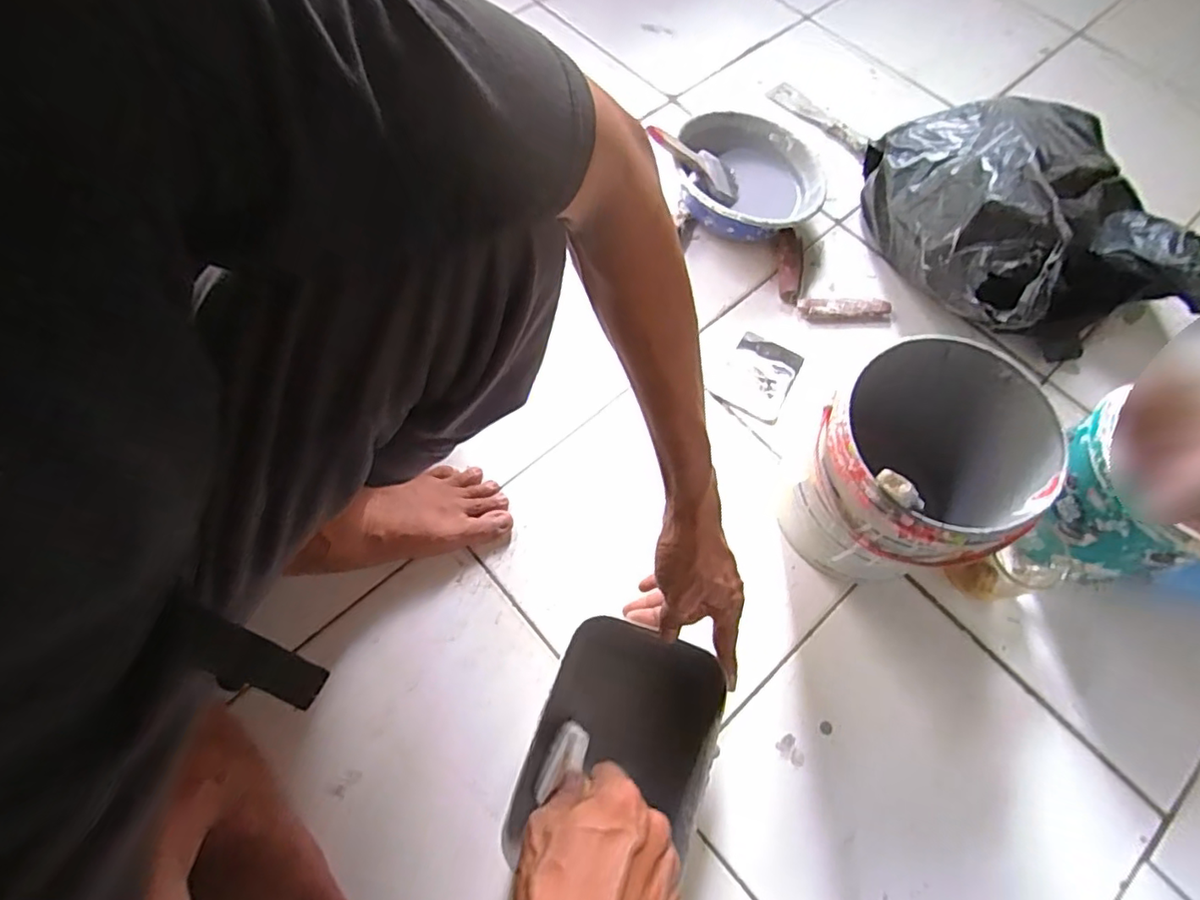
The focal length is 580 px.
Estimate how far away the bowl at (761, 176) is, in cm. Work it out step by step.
Edges: (680, 184), (826, 183)
True size across the view ≈ 19.1 cm
Apparent size = sqrt((826 - 680)^2 + (184 - 183)^2) = 146 px
Distance = focal length * true size / apparent size = 580 * 19.1 / 146 = 75.9 cm
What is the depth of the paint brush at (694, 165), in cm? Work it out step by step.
Edges: (651, 125), (732, 206)
True size across the view ≈ 14.3 cm
Apparent size = sqrt((732 - 651)^2 + (206 - 125)^2) = 115 px
Distance = focal length * true size / apparent size = 580 * 14.3 / 115 = 72.1 cm
